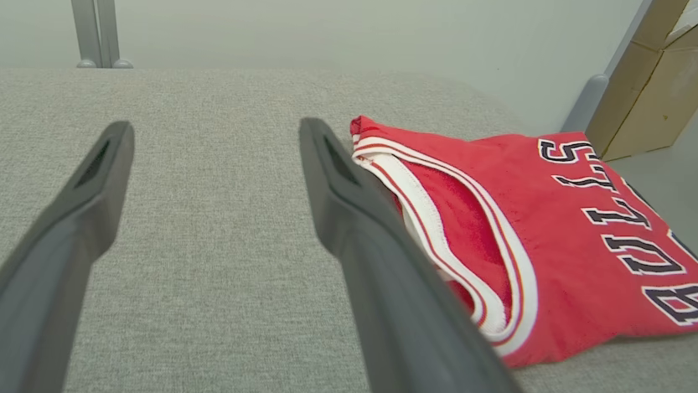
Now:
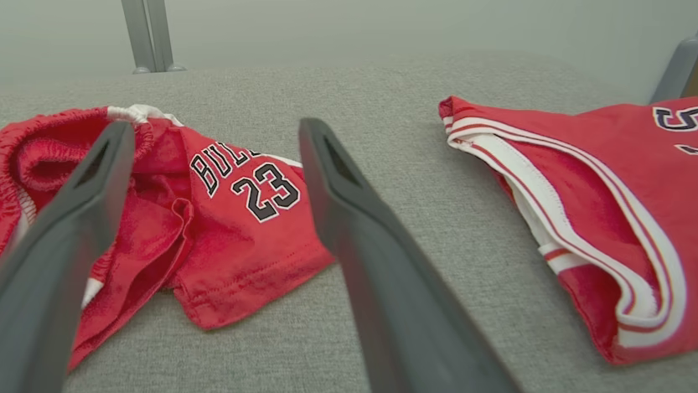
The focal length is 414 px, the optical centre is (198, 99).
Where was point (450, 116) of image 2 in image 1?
[358, 134]
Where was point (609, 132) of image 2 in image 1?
[495, 160]
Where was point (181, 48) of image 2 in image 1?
[128, 44]
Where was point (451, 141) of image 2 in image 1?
[355, 158]
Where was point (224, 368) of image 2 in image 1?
[111, 366]
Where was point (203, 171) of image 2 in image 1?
hidden
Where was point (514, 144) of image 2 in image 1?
[408, 165]
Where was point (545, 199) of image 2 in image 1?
[427, 218]
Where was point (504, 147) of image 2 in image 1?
[399, 167]
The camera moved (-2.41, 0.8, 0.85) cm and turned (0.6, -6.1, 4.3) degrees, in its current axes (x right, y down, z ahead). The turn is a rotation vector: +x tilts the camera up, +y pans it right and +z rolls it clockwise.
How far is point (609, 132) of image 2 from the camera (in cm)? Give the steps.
Match in image 1: (495, 160)
Lens distortion: too large to triangulate
Depth ≈ 26.4 cm
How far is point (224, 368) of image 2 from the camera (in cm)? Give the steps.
Match in image 1: (111, 366)
Lens distortion: small
With the camera's turn undone = (111, 366) rotated by (-0.6, 6.1, -4.3) degrees = (176, 372)
Shift in x = 176 - 224 = -48 px
Pixels from centre = 176 - 198 = -22 px
Depth = (focal length * move right - pixels from centre * move ahead) / shift = (414 * (-2.41) - (-22) * 0.85) / (-48) = (-997.74 - (-18.7)) / (-48) = -979.04 / (-48) = 20.4 cm
